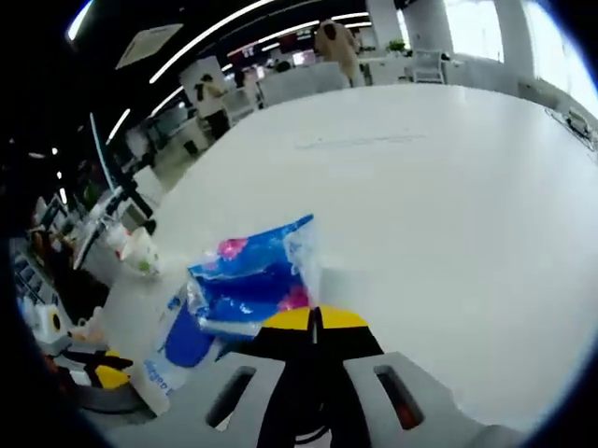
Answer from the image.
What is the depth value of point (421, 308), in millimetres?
145 mm.
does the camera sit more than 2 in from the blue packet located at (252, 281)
Yes.
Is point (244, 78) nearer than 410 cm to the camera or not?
Yes.
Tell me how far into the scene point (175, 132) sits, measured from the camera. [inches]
128.8 in.
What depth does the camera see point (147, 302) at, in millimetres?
242 mm.
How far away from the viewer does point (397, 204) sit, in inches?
9.3 in.
